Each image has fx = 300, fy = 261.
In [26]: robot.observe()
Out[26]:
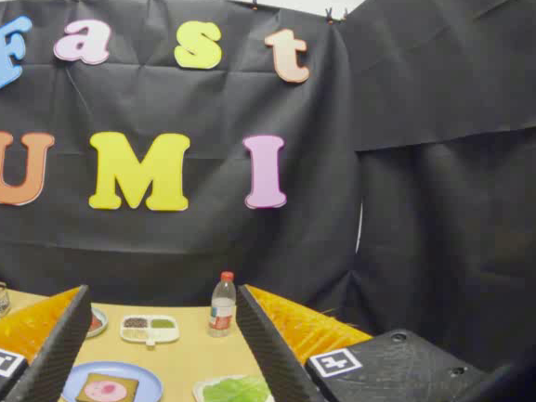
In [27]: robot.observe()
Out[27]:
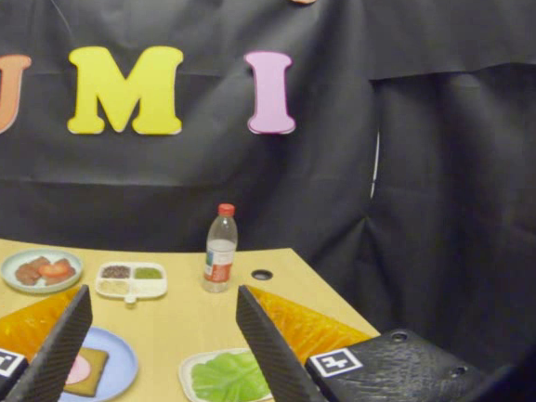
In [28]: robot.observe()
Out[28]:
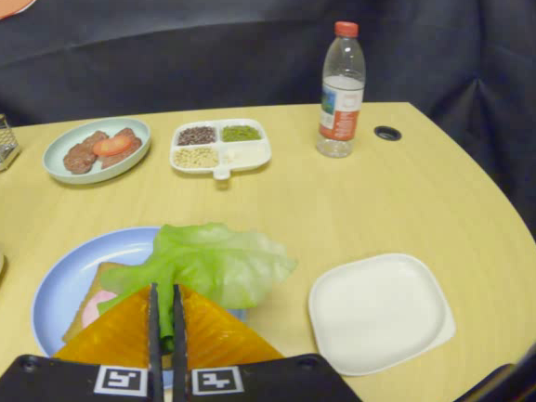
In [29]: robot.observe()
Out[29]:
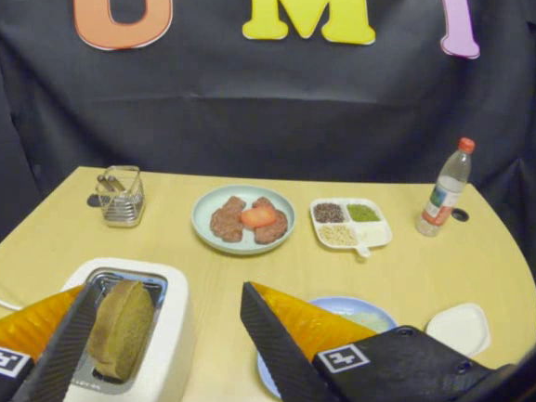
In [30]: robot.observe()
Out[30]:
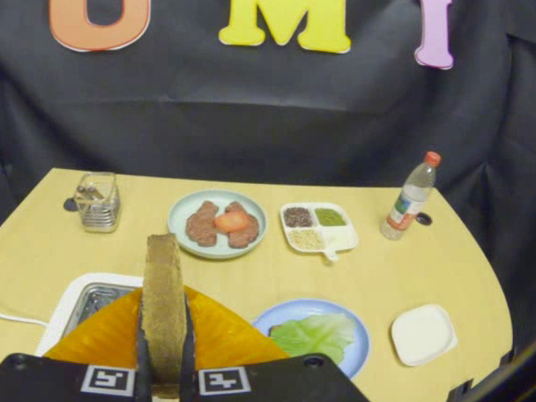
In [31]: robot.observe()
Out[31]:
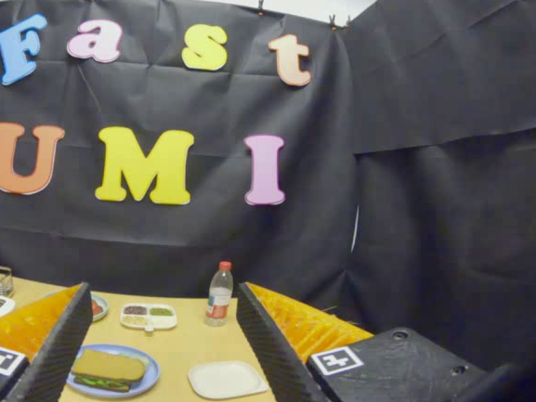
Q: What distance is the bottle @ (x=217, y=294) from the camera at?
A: About 754 mm
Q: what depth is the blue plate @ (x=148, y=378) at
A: About 449 mm
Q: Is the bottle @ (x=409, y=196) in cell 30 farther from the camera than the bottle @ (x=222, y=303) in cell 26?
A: Nope
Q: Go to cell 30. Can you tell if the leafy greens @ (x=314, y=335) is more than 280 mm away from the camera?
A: Yep
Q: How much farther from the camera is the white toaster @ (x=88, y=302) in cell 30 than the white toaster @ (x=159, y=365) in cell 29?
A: 71 mm
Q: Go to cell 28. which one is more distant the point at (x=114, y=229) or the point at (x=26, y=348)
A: The point at (x=114, y=229)
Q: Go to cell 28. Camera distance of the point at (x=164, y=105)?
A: About 687 mm
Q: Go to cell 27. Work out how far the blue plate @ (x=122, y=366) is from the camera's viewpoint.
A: About 332 mm
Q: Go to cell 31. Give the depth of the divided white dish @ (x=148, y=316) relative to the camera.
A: About 732 mm
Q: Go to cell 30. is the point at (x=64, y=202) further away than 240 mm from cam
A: Yep
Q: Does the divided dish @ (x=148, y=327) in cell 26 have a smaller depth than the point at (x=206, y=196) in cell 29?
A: Nope
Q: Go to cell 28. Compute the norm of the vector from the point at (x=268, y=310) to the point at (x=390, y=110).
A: About 555 mm
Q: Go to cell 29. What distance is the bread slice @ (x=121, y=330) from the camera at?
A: About 161 mm
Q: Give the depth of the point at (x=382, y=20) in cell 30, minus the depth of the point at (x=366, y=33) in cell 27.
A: -293 mm
